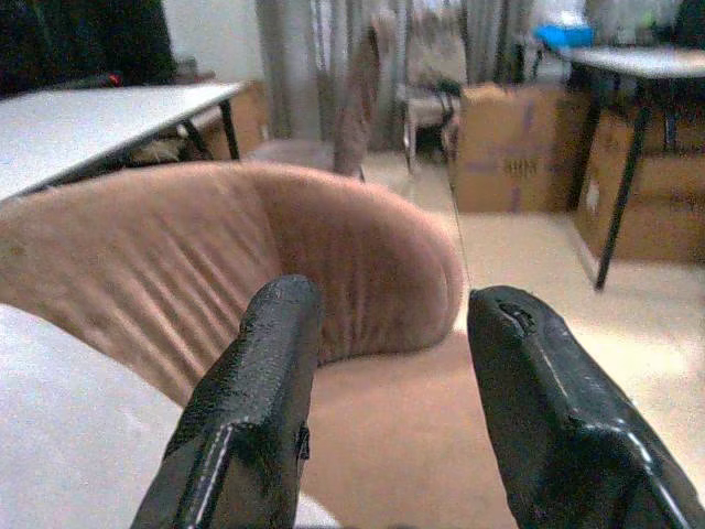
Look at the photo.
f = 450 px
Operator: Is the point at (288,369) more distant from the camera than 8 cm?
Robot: No
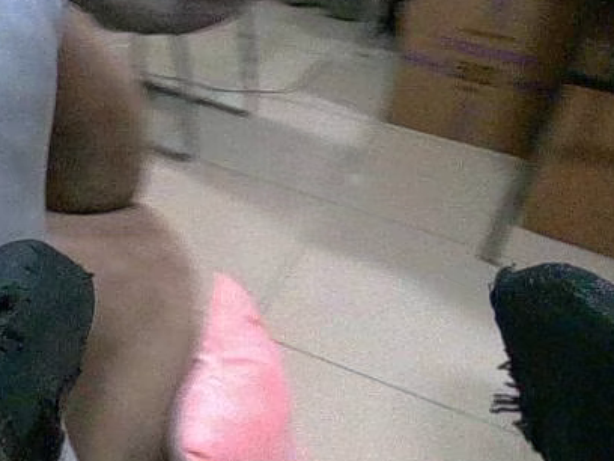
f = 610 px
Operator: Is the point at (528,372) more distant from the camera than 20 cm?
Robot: No
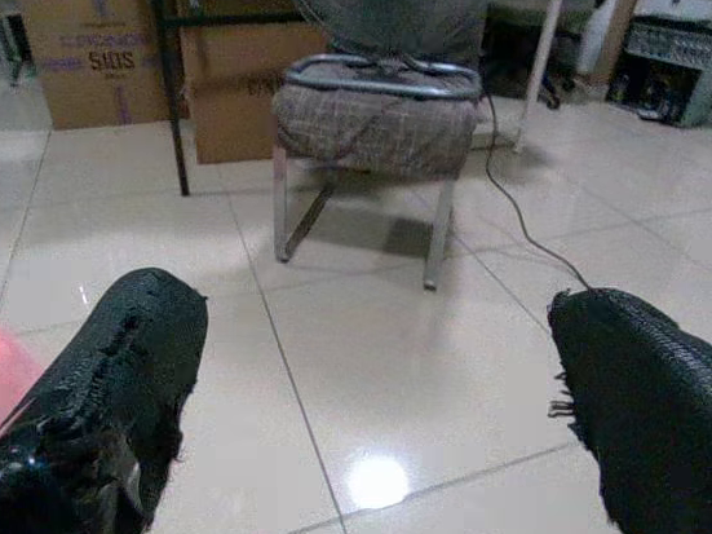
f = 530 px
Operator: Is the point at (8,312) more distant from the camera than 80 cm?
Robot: Yes
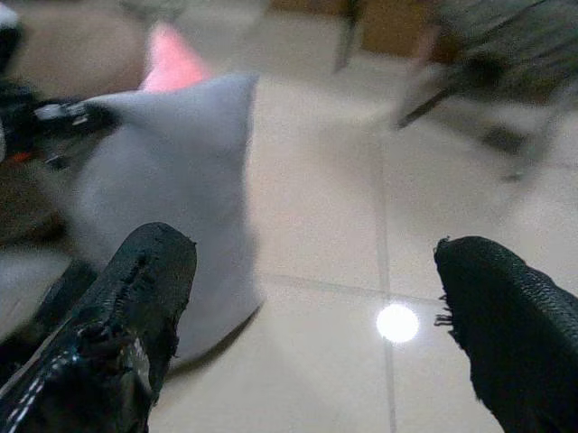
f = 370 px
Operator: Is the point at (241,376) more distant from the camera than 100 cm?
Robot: No
